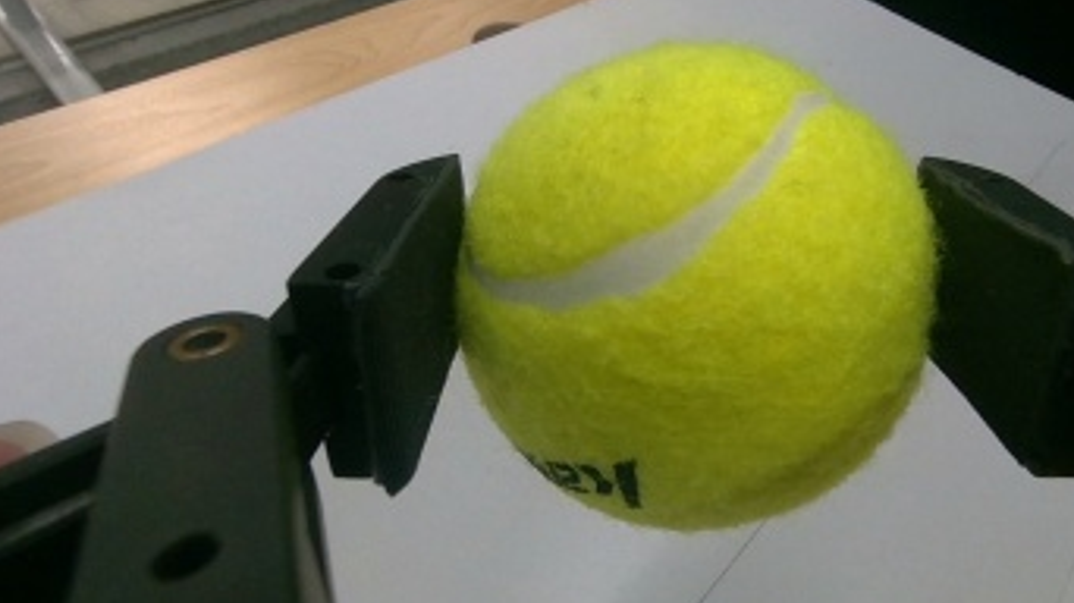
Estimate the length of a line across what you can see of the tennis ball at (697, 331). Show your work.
Real size ≈ 5.5 cm
Edges: (697, 45), (697, 529)
Apparent size = 529 − 45 = 484 px
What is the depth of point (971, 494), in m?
0.258
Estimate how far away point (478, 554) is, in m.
0.216
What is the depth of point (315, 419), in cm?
7.5
